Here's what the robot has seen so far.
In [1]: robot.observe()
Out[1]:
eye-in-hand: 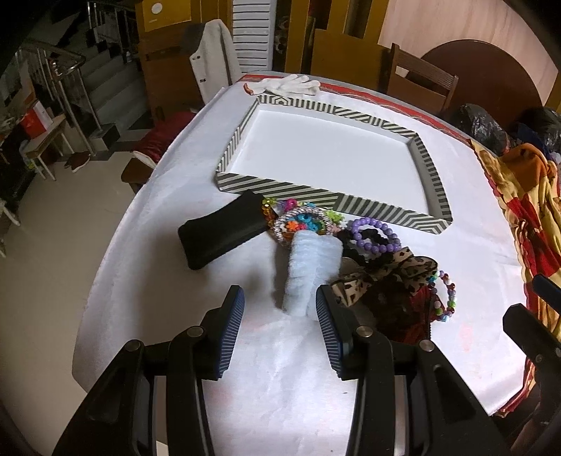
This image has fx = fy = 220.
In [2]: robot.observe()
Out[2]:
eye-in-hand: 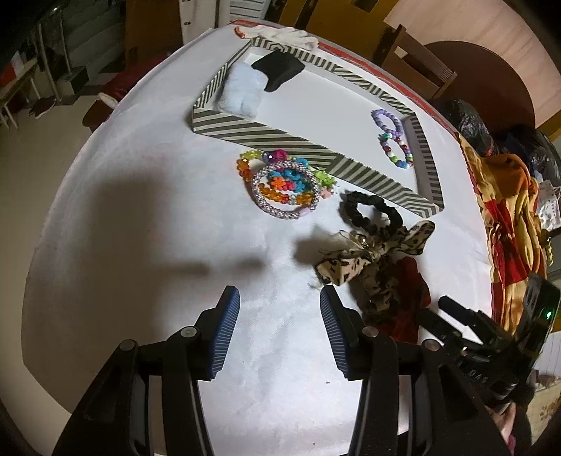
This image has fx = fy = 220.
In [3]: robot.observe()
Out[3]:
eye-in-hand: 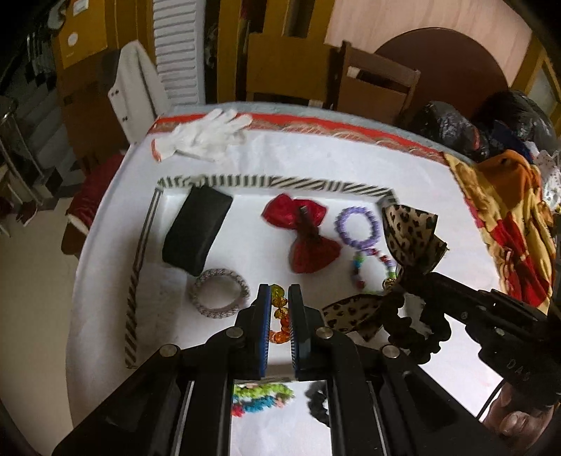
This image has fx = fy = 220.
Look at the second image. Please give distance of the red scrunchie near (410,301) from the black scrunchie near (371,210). about 11.4 centimetres
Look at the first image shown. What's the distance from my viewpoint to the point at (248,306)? about 20.6 centimetres
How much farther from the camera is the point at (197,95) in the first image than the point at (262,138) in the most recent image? 45.4 centimetres
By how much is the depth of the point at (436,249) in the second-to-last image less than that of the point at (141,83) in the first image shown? 135.1 centimetres
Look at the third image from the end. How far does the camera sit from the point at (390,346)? about 6.5 centimetres
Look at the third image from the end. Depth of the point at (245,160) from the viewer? about 30.1 centimetres
